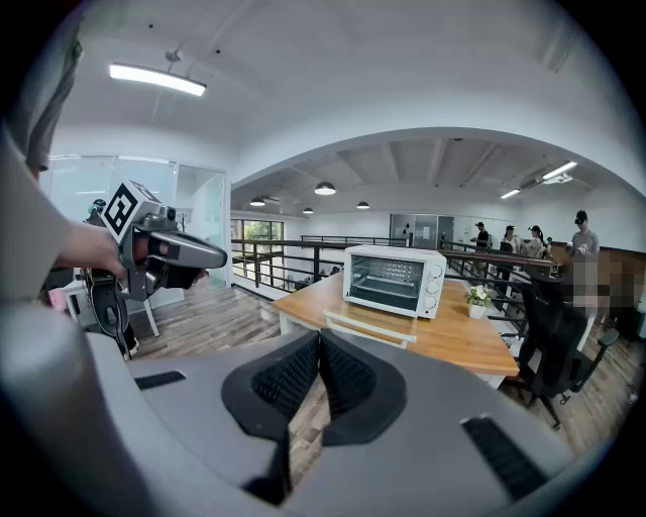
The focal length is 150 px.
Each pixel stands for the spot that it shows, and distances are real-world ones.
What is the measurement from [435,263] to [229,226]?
334.9cm

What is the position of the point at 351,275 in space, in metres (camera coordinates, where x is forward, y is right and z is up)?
(0.735, 0.138, -0.093)

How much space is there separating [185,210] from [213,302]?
3.027 metres

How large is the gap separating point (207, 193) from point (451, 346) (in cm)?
443.2

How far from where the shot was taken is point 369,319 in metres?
0.590

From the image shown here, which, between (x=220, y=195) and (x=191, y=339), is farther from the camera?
(x=220, y=195)

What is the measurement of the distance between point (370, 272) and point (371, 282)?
0.296ft

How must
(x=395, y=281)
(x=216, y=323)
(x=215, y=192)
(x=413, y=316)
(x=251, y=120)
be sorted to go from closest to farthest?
1. (x=413, y=316)
2. (x=395, y=281)
3. (x=216, y=323)
4. (x=251, y=120)
5. (x=215, y=192)

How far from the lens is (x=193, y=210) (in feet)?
11.164

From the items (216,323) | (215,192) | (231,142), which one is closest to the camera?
(216,323)

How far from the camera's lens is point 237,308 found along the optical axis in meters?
2.054

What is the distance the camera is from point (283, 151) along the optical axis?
1974 millimetres

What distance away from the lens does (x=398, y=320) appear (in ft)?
1.873

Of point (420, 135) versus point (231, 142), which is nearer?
point (420, 135)

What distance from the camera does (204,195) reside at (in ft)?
9.914

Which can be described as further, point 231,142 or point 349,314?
point 231,142

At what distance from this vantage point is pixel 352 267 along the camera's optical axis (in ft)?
2.391

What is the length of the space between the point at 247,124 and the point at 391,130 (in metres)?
2.753

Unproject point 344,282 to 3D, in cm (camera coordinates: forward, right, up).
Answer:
(74.2, 10.5, -12.9)

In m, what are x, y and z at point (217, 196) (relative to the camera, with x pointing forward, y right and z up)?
(2.682, -2.203, 1.242)

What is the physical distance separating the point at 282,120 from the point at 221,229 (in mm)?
2273

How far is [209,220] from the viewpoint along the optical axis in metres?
2.956

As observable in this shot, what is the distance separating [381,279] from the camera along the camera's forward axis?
863 millimetres
